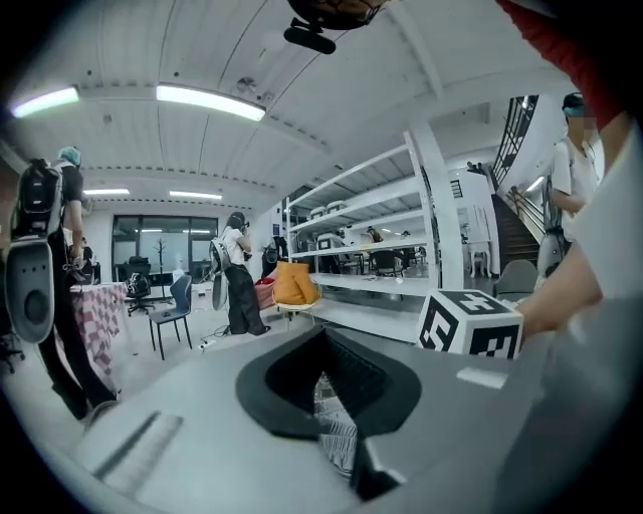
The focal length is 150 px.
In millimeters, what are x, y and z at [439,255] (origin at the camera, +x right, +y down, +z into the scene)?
(1261, 17, 1348)

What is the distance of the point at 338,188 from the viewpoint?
1964 millimetres

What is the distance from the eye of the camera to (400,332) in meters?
1.282

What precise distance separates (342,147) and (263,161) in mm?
1543

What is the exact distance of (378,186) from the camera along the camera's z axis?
76.31 inches

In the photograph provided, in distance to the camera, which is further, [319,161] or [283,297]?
[319,161]

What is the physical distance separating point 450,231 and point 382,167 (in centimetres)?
99.6

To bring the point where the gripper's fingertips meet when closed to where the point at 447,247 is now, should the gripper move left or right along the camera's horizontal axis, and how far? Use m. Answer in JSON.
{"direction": "right", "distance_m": 1.291}

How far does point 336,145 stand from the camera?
2311mm

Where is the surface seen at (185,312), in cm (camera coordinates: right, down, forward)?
(-143.0, 63.1, 124.1)

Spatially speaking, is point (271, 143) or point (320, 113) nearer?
point (320, 113)

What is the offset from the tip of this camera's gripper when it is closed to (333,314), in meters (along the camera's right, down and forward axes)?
(0.175, 0.769, 1.840)

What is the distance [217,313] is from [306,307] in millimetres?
2143

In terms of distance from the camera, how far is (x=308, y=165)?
9.432 ft

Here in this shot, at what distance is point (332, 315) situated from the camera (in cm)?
193.5

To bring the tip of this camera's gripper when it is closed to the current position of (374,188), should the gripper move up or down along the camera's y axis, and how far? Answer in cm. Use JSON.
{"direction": "up", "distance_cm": 100.3}

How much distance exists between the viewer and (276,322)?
7.058 feet

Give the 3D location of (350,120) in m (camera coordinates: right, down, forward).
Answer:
(0.460, -2.000, 1.816)

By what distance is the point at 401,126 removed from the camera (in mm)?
1595

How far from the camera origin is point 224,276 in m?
1.661

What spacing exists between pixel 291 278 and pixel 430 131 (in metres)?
2.423

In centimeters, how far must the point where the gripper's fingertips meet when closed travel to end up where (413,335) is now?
156.5

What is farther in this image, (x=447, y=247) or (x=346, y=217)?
(x=346, y=217)

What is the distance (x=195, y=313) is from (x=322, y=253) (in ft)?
8.921

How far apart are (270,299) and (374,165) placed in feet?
7.059

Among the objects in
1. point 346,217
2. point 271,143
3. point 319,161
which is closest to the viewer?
point 346,217

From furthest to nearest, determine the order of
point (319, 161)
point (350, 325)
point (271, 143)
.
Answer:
point (319, 161)
point (271, 143)
point (350, 325)
